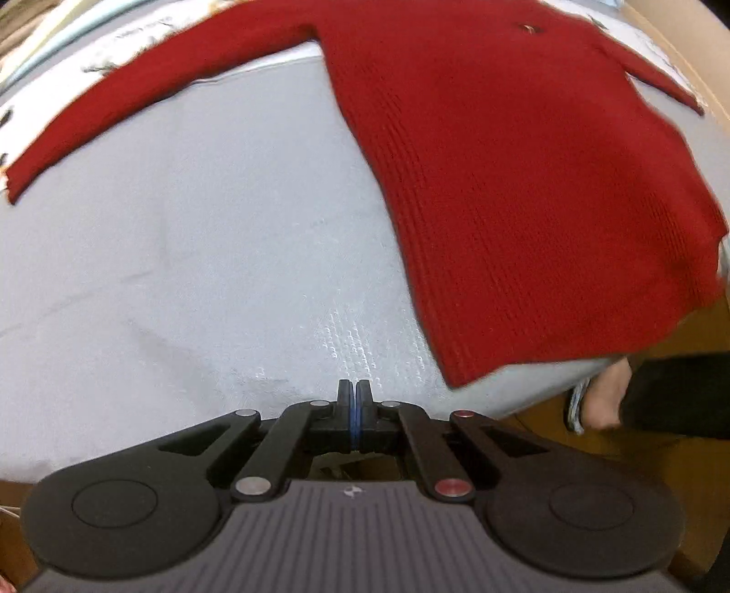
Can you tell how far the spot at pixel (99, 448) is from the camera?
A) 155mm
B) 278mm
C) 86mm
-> A
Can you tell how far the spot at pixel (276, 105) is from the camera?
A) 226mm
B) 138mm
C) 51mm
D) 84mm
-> A
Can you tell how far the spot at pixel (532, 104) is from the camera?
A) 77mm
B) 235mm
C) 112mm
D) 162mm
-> B
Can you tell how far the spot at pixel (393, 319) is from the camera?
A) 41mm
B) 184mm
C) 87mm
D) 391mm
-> B
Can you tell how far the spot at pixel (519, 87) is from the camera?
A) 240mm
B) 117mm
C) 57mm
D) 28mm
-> A
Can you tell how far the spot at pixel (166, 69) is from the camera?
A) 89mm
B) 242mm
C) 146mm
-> B
